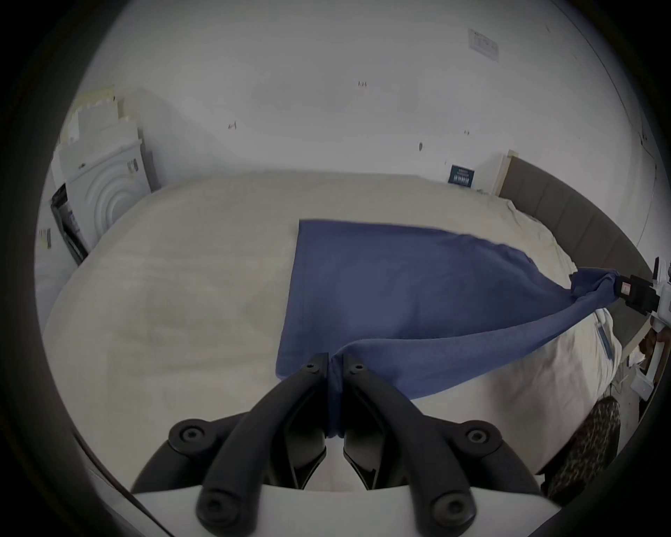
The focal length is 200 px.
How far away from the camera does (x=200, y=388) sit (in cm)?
18.1

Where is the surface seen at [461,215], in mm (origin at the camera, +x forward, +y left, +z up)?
(591, -440, 188)

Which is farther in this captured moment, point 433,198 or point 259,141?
point 259,141

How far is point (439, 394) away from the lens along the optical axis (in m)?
0.200

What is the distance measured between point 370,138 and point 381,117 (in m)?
0.126

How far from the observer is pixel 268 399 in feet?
0.206

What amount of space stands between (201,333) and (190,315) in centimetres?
4.3

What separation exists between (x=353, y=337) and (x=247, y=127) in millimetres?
1070

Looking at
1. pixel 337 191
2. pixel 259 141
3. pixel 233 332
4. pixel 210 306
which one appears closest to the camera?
pixel 233 332

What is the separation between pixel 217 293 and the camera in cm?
29.4

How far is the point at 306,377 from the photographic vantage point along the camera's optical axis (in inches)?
3.20

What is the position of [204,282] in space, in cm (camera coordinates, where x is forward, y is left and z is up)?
(30.7, 23.7, -2.4)

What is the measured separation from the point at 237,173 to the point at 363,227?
89.8 cm

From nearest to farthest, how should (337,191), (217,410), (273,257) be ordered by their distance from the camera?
(217,410), (273,257), (337,191)

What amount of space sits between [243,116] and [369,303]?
106.2cm

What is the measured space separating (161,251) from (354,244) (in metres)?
0.464

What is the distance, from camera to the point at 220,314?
10.46 inches

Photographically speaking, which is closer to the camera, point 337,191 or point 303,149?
point 337,191

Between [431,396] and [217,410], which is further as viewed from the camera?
[431,396]

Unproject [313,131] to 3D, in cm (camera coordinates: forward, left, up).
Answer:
(81.5, 11.1, 67.5)

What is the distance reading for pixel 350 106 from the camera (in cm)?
73.4

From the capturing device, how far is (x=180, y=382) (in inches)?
7.03

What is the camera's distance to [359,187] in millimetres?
693
